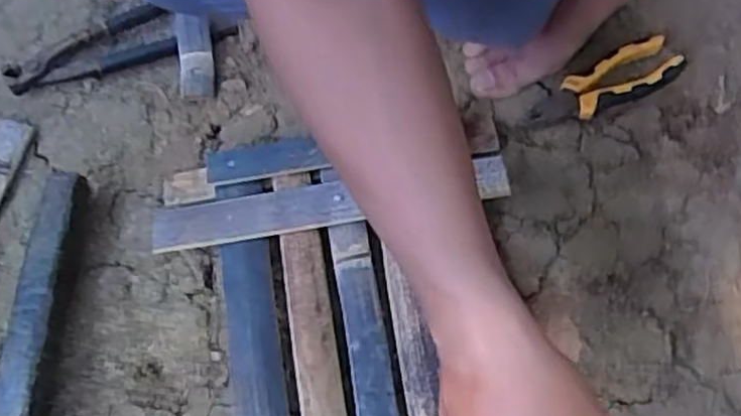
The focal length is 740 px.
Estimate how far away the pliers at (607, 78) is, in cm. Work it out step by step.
Edges: (522, 123), (683, 54)
Physical span across the view ≈ 15.3 cm
Apparent span = √((683 - 522)² + (123 - 54)²) = 175 px
Depth = focal length × physical span / apparent span = 740 × 15.3 / 175 = 64.7 cm
